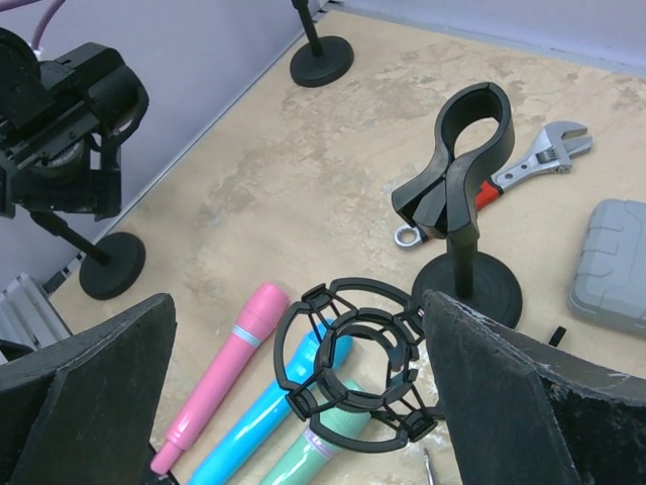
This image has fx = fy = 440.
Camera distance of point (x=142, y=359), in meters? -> 0.107 meters.
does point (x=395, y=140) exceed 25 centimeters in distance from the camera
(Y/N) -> Y.
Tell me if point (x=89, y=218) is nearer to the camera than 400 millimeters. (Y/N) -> N.
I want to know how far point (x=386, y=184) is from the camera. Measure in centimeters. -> 57.8 centimeters.
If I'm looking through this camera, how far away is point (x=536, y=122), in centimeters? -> 56.0 centimeters.
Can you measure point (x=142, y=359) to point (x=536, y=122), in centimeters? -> 57.7 centimeters.
